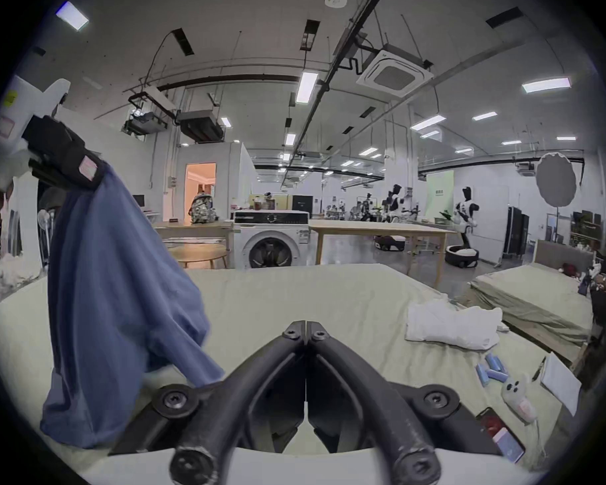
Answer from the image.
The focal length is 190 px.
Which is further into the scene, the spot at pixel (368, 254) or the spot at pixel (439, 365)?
The spot at pixel (368, 254) is the more distant one.

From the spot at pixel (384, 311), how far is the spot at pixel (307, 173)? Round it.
They're about 26 feet apart.

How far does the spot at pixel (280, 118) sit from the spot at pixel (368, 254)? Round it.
Around 24 feet.

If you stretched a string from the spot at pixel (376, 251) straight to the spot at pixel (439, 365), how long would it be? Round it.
Estimated: 14 feet.

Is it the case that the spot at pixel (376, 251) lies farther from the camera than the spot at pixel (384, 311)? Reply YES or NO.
YES.

